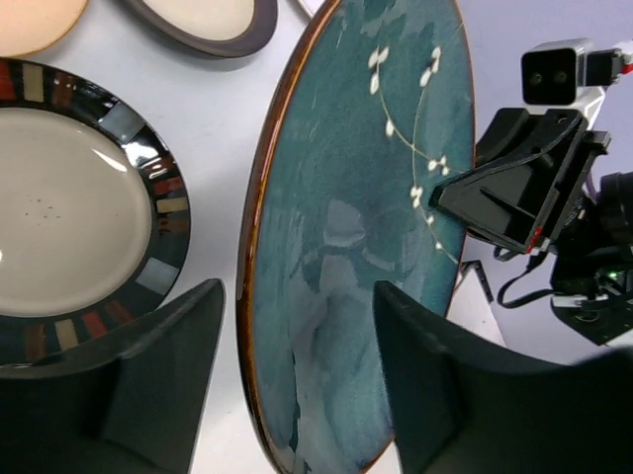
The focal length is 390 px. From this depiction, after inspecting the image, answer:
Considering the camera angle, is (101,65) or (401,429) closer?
(401,429)

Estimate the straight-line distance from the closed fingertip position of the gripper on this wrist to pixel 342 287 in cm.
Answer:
2.2

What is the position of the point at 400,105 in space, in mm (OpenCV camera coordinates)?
(38, -60, 168)

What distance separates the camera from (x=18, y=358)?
0.822ft

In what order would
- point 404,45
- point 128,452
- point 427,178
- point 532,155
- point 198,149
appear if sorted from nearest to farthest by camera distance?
point 128,452, point 404,45, point 427,178, point 532,155, point 198,149

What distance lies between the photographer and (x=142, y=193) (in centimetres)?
33.9

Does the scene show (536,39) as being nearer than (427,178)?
No

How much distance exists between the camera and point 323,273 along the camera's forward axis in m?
0.148

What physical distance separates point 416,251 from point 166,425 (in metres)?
0.163

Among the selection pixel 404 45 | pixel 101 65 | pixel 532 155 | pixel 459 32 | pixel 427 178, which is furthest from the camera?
pixel 101 65

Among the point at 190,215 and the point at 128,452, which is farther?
the point at 190,215

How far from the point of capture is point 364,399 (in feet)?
0.586

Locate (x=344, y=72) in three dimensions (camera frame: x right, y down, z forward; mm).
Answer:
(10, -55, 125)

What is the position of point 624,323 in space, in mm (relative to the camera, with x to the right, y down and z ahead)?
(260, 67, 318)

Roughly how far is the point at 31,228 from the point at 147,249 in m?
0.084

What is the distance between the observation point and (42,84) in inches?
11.39

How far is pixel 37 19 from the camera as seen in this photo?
300mm

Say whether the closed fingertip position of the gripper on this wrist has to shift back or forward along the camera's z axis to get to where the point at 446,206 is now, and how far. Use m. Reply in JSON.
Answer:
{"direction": "forward", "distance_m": 0.078}

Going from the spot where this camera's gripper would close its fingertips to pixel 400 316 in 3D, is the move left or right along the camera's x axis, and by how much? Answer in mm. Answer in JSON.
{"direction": "right", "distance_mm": 30}

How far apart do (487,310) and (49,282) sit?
0.747 metres

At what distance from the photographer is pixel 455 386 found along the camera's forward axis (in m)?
0.068

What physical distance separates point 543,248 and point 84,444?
0.923 ft

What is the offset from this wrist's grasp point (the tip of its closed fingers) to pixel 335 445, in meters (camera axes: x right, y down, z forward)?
(0.015, 0.066, 0.007)

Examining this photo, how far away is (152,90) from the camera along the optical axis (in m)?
0.373

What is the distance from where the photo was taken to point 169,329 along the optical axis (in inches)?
3.81

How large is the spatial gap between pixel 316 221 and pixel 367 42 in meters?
0.063

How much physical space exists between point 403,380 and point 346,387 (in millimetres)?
68
